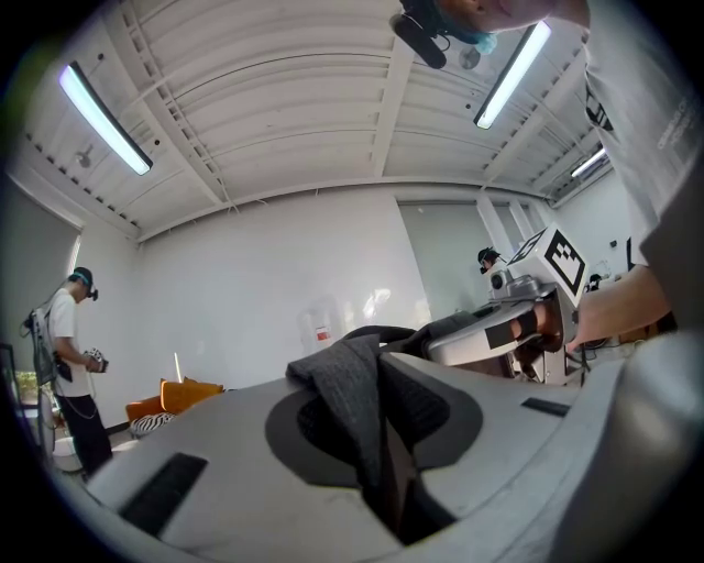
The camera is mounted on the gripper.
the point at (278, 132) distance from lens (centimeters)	109.7
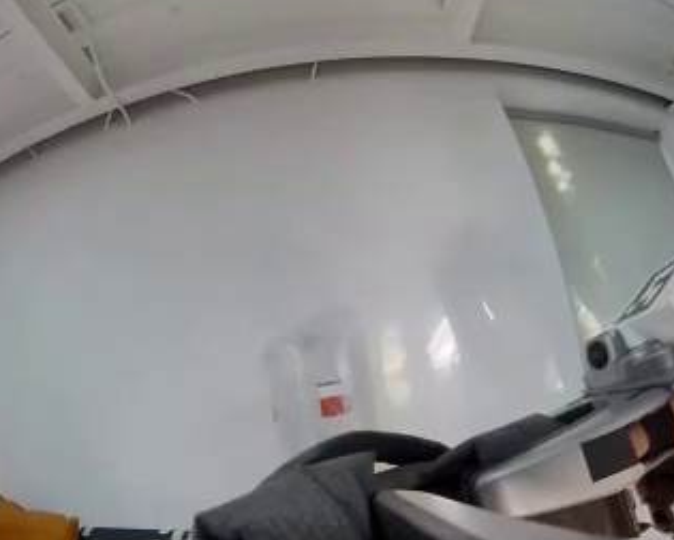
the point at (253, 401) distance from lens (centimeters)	104.8
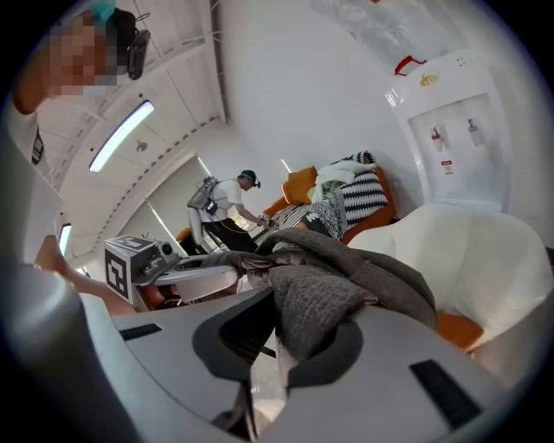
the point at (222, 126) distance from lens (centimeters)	227.9
